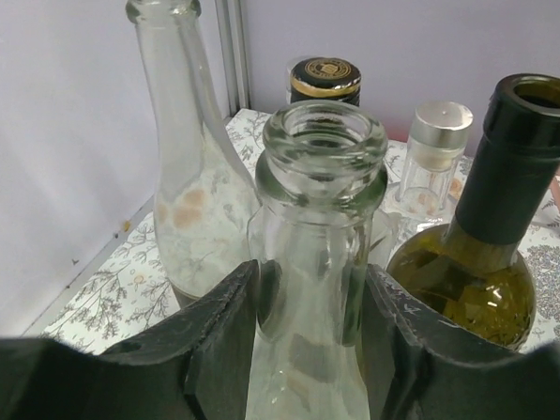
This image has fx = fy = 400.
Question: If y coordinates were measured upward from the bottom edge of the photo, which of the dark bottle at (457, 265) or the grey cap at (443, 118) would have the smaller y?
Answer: The dark bottle.

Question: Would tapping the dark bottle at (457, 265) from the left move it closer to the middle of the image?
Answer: No.

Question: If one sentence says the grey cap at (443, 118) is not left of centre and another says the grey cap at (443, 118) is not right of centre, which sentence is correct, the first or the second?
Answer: The first.

